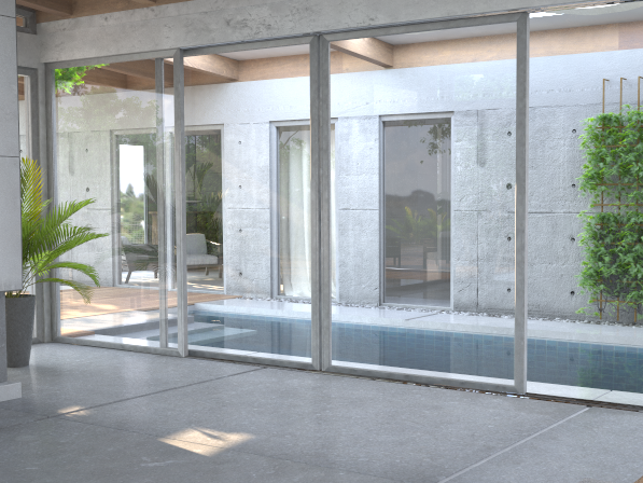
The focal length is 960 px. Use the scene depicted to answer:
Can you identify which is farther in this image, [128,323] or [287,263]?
[128,323]

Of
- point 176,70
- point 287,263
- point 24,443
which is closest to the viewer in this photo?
point 24,443

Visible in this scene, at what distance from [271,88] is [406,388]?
278 cm

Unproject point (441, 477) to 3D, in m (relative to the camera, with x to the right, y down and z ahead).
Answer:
(0.61, 1.20, 4.82)

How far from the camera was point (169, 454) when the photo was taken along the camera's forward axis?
539cm

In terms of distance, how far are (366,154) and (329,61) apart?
832 mm

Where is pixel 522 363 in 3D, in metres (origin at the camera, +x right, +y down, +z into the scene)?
(1.45, 0.88, 6.78)

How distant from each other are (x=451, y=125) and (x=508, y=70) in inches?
23.5

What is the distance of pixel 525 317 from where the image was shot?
6.77 m

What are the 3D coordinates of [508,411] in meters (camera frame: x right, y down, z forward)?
(1.25, 1.13, 6.28)

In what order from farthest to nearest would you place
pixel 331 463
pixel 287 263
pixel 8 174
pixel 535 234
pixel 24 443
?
pixel 535 234 > pixel 287 263 > pixel 8 174 > pixel 24 443 > pixel 331 463

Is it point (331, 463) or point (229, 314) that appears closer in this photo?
point (331, 463)

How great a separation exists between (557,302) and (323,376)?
14.2 ft

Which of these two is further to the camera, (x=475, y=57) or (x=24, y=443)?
(x=475, y=57)

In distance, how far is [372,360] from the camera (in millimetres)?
7582

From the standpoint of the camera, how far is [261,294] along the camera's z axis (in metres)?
8.25

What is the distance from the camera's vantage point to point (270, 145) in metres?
8.12

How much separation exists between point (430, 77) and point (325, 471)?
337 cm

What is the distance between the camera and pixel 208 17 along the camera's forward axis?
8.29 m

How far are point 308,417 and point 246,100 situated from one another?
3.16 meters

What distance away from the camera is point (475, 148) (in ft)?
22.8

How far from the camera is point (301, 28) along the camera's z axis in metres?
7.71

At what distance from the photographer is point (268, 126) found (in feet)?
26.7
